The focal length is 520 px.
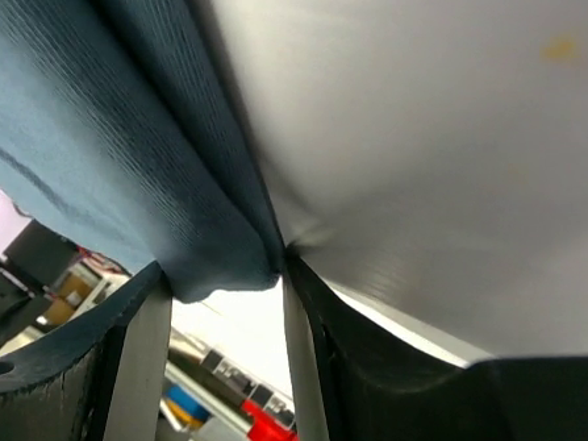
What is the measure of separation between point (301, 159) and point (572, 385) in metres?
0.063

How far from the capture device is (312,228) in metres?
0.114

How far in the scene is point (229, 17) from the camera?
0.225 feet

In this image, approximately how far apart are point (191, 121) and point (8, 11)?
3.3cm

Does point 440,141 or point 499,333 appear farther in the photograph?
point 499,333

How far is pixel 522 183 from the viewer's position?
0.198 ft

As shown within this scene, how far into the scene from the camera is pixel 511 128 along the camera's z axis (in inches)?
2.22

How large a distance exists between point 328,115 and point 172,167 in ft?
0.117

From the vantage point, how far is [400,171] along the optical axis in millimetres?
74

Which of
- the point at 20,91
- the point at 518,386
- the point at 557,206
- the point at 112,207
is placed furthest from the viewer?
the point at 112,207

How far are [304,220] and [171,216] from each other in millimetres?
28

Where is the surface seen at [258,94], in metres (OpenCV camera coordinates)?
(-0.006, -0.020, 0.081)

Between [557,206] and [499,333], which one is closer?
[557,206]

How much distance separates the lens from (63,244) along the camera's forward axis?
52.8cm

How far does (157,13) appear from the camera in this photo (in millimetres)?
71

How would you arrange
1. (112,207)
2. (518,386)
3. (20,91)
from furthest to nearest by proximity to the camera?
1. (112,207)
2. (20,91)
3. (518,386)

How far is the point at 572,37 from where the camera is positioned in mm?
44

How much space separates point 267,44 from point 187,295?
0.296 ft

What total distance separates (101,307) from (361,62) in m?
0.070

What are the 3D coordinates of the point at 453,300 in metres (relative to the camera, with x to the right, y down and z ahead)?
(0.029, 0.015, 0.099)

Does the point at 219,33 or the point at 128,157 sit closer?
the point at 219,33

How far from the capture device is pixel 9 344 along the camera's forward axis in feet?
1.674

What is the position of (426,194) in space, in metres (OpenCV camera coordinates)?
(0.018, -0.004, 0.074)
